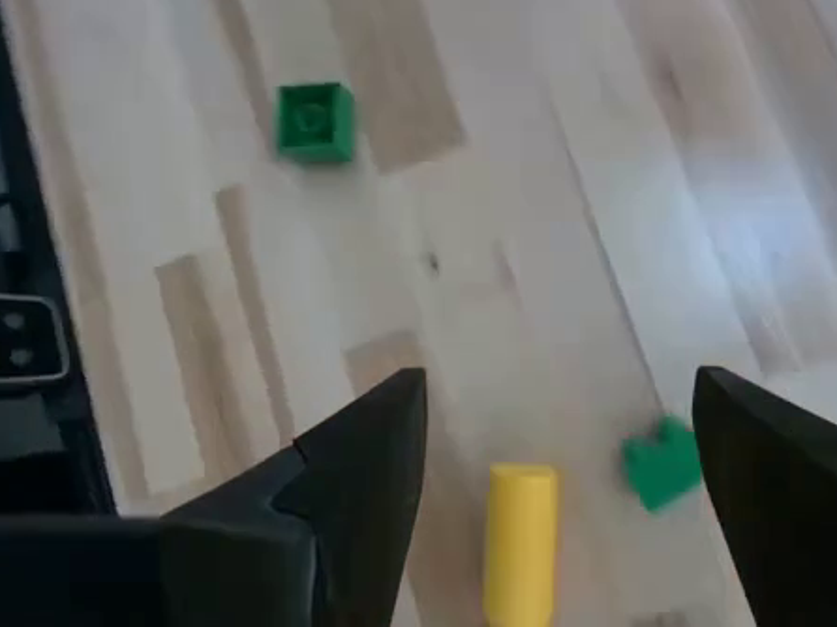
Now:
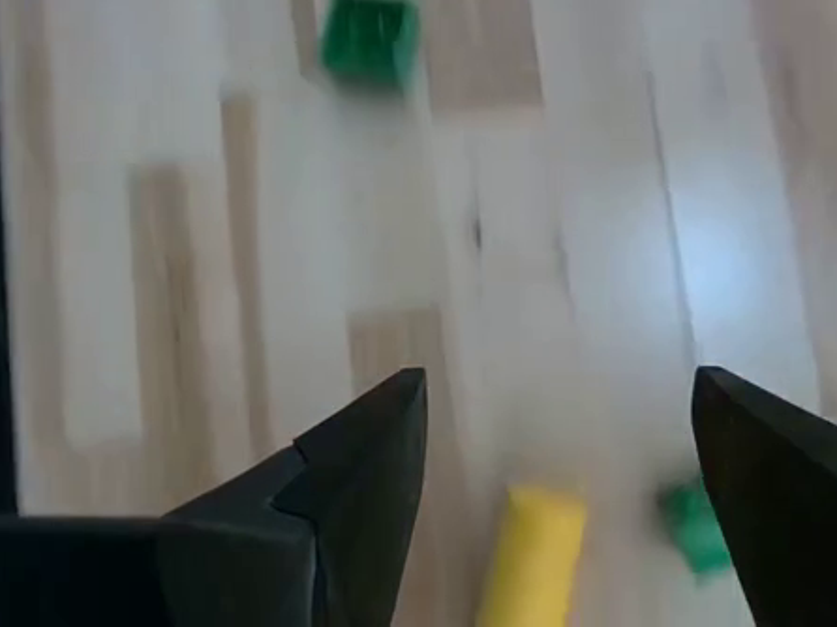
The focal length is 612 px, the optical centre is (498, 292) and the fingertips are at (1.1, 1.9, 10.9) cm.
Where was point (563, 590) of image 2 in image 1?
[549, 546]
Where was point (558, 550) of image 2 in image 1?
[533, 512]
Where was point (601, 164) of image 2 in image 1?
[525, 185]
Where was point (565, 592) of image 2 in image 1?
[551, 548]
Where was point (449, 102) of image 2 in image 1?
[391, 159]
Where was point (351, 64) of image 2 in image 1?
[304, 148]
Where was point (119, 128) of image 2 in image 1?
[143, 238]
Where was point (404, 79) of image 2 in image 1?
[350, 152]
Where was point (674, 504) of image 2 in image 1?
[627, 456]
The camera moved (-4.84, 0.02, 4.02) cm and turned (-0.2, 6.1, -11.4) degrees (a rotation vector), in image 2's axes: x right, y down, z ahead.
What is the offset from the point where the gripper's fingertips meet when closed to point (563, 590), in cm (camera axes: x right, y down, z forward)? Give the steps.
Match in image 1: (549, 546)
Lens distortion: small
Without the rotation = (549, 546) rotated by (0.2, -6.1, 11.4) degrees = (433, 542)
Disparity in x = 433 − 563 = -130 px
Pixels from centre = 433 − 498 = -65 px
Depth = (focal length × move right − pixels from centre × move ahead) ÷ disparity = (612 × (-4.84) − (-65) × 4.02) ÷ (-130) = (-2962.08 − (-261.3)) ÷ (-130) = -2700.78 ÷ (-130) = 20.8 cm
Right of the camera = (x − centre x) × depth ÷ focal length = (563 − 498) × 20.8 ÷ 612 = 2.2 cm
Down from the camera = (y − centre y) × depth ÷ focal length = (590 − 292) × 20.8 ÷ 612 = 10.1 cm
From the fingertips = (right, down, depth) − fingertips = (2.2, 10.1, 20.8) − (1.1, 1.9, 10.9) = (1.1, 8.2, 9.9) cm
Would closing now pinch that exact spot? no
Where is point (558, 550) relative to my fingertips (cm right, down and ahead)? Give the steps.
Match in image 1: (533, 512)
Lens distortion: small
Without the rotation = (533, 512) rotated by (0.2, -6.1, 11.4) degrees = (424, 506)
Disparity in x = 424 − 558 = -134 px
Pixels from centre = 424 − 498 = -74 px
Depth = (focal length × move right − pixels from centre × move ahead) ÷ disparity = (612 × (-4.84) − (-74) × 4.02) ÷ (-134) = (-2962.08 − (-297.48)) ÷ (-134) = -2664.6 ÷ (-134) = 19.9 cm
Right of the camera = (x − centre x) × depth ÷ focal length = (558 − 498) × 19.9 ÷ 612 = 2.0 cm
Down from the camera = (y − centre y) × depth ÷ focal length = (550 − 292) × 19.9 ÷ 612 = 8.4 cm
From the fingertips = (right, down, depth) − fingertips = (2.0, 8.4, 19.9) − (1.1, 1.9, 10.9) = (0.9, 6.5, 9.0) cm
Would closing now pinch that exact spot? no
